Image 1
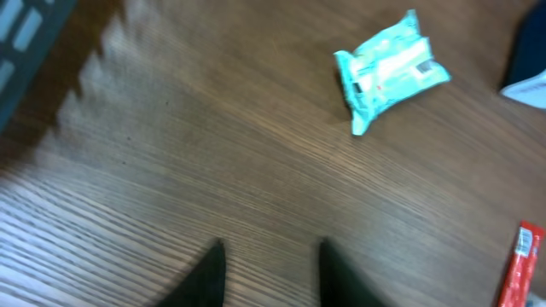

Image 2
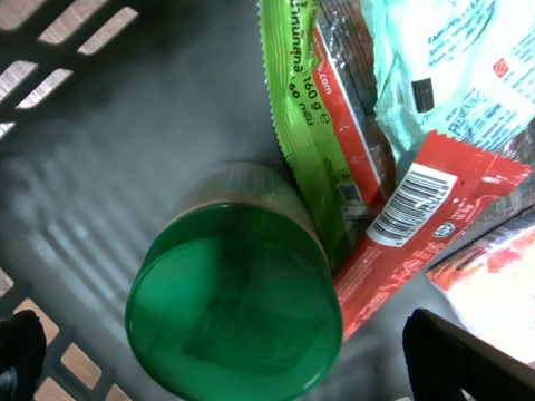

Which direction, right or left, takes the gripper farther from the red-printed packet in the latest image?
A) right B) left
B
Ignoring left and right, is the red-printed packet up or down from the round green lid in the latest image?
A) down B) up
B
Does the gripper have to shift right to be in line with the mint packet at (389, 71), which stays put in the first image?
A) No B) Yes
B
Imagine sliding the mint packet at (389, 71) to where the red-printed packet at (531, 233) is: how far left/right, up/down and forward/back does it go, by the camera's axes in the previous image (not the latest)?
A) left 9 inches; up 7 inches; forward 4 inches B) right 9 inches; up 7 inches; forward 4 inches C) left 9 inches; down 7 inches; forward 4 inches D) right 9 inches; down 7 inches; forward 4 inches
D
